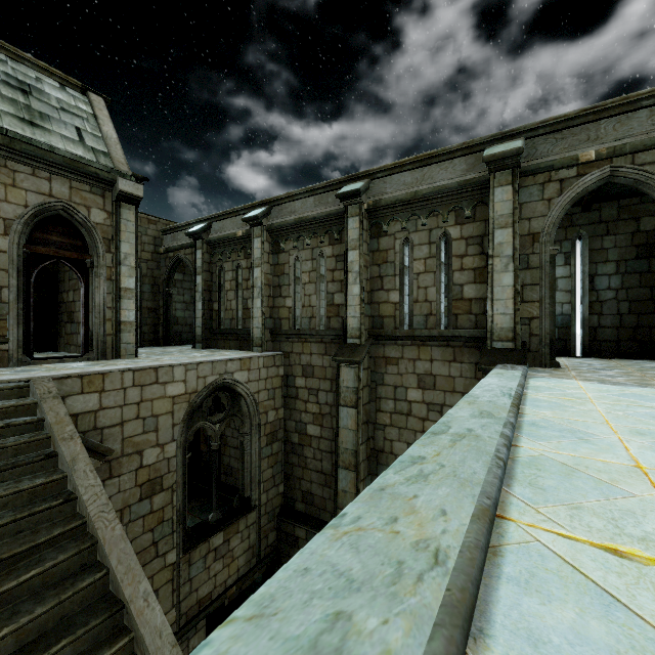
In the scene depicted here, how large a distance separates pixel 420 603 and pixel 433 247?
329 inches

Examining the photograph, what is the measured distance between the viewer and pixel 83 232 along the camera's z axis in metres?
8.23

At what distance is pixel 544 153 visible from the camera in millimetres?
7039

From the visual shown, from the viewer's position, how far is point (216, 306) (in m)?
12.9

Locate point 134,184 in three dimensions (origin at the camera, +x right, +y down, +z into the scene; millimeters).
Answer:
(-5191, -3842, 8812)

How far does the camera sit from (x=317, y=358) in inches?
404

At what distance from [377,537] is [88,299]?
960 centimetres

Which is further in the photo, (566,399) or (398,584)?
(566,399)

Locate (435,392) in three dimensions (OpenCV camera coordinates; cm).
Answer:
(274, 165, 830)

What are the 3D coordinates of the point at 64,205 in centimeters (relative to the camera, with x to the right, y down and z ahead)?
(-623, -290, 777)

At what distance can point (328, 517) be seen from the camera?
33.0 ft

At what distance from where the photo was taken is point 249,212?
1177cm

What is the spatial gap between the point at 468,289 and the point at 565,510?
703 cm

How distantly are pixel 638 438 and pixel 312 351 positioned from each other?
834 cm

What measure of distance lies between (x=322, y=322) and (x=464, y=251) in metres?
4.59

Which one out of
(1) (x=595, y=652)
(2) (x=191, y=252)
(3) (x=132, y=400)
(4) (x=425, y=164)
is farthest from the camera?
(2) (x=191, y=252)

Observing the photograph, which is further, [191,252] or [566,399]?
[191,252]

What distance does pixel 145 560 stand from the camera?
281 inches

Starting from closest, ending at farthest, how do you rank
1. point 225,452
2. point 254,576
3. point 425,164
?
point 425,164, point 254,576, point 225,452

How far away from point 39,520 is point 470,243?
9243 mm

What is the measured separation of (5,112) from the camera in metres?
7.51

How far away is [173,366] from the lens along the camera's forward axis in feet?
25.3

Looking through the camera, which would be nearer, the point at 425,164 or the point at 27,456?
the point at 27,456
